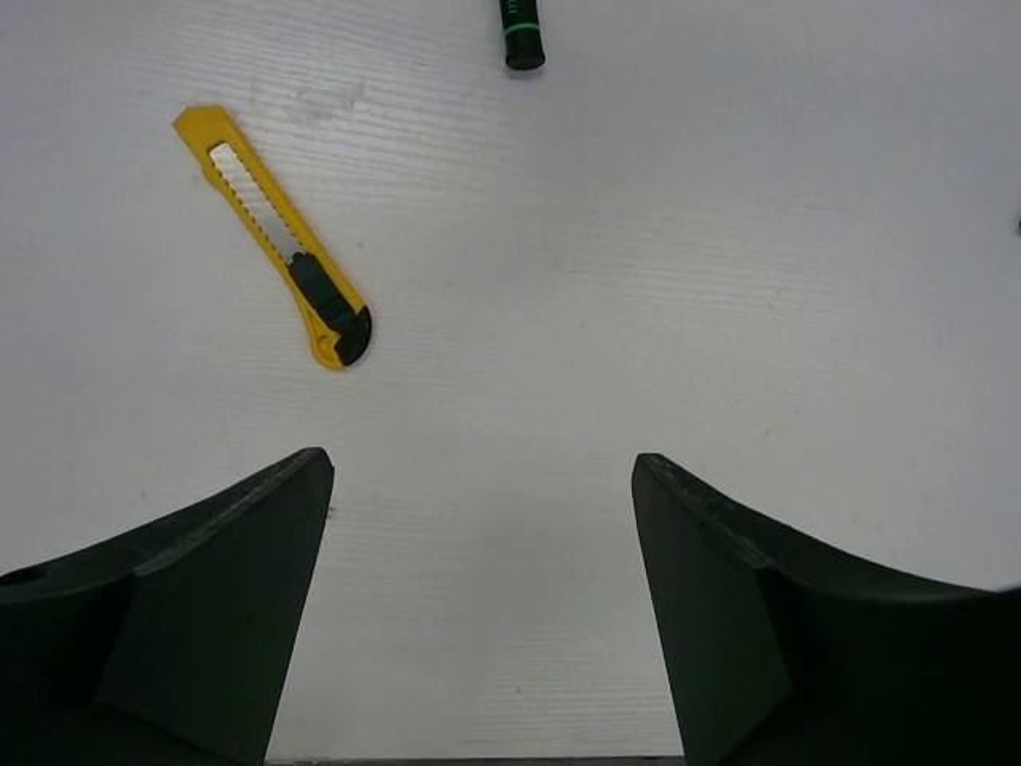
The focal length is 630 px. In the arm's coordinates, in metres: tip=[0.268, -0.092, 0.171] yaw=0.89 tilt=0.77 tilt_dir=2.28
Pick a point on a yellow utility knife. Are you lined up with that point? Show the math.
Yellow utility knife: at (335, 311)
Where the gripper would land, going straight down: (439, 387)
Gap right in the image: about -0.047 m
Gap up in the image: about 0.037 m
Image right, in the arm's axes = (cos(yaw), sin(yaw)) = (cos(0.89), sin(0.89)) = (0.629, 0.777)
Image up, in the arm's axes = (-sin(yaw), cos(yaw)) = (-0.777, 0.629)
Move = gap right * image right + gap up * image up = -0.047 * (0.629, 0.777) + 0.037 * (-0.777, 0.629) = (-0.058, -0.013) m
New position = tip + move = (0.268, -0.092) + (-0.058, -0.013) = (0.210, -0.105) m
Distance to move = sqrt((-0.058)^2 + (-0.013)^2) = 0.059 m
Lined up (within 0.02 m)? 0.059 >= 0.02, so no
